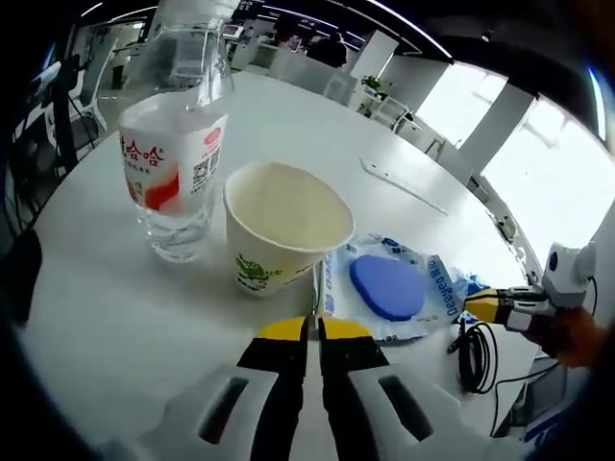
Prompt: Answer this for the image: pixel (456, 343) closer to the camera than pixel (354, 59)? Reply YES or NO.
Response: YES

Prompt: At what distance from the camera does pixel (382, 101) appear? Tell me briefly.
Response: Pixel (382, 101) sits 253.9 cm from the camera.

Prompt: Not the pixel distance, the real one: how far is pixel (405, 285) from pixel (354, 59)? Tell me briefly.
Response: Measured in 3D, the distance from pixel (405, 285) to pixel (354, 59) is 595.0 cm.

